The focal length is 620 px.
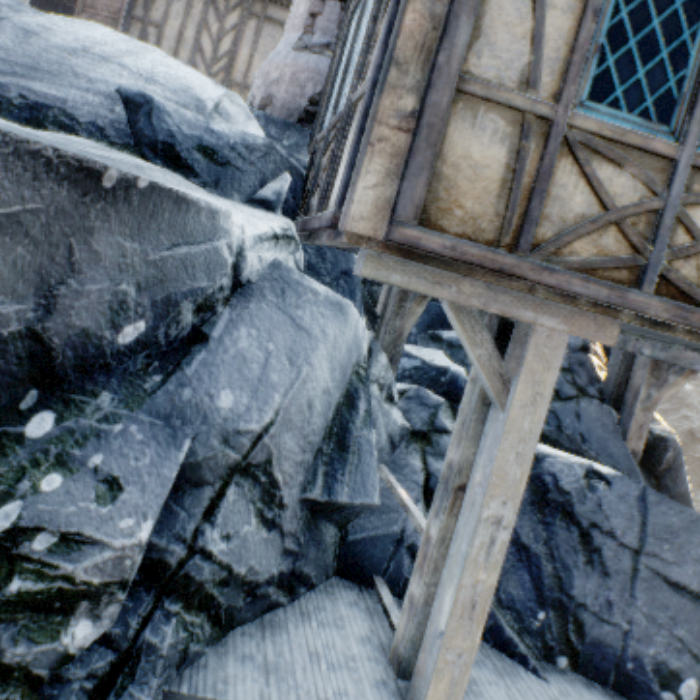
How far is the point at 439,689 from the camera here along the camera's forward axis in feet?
14.7

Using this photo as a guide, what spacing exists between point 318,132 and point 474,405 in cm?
342

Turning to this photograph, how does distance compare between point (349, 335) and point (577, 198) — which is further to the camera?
point (349, 335)

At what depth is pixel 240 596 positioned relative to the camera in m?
4.78

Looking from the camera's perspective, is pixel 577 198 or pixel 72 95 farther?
pixel 72 95

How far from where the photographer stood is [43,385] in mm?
3504

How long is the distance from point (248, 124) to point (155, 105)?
143 centimetres

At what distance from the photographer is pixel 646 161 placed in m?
3.96

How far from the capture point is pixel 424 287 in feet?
13.0

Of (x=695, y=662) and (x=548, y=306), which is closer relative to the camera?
(x=548, y=306)

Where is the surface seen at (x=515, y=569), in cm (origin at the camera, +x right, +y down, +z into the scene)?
(152, 202, 629)

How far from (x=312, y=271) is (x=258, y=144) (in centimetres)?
136

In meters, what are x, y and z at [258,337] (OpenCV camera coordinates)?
(-0.71, -0.11, 4.61)

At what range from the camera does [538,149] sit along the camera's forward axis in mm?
3806

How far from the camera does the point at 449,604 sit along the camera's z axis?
444 cm

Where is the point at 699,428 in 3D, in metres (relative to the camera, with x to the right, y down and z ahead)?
(15.29, 3.23, 29.54)

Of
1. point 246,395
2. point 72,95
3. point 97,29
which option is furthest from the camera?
point 97,29

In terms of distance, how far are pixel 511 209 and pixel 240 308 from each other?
2.05m

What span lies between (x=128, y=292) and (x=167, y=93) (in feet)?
9.22

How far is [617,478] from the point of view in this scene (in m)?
6.56

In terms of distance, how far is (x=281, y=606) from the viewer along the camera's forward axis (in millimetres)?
5335

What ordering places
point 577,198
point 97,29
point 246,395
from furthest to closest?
point 97,29 → point 246,395 → point 577,198

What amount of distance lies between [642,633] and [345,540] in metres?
2.70
